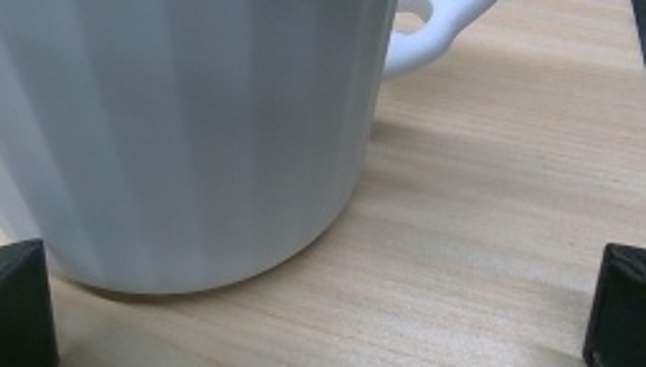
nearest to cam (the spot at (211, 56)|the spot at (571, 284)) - The spot at (211, 56).
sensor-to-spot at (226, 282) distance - 99 millimetres.
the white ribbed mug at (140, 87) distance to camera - 66 millimetres.
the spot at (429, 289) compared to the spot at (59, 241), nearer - The spot at (59, 241).
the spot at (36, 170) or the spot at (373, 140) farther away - The spot at (373, 140).
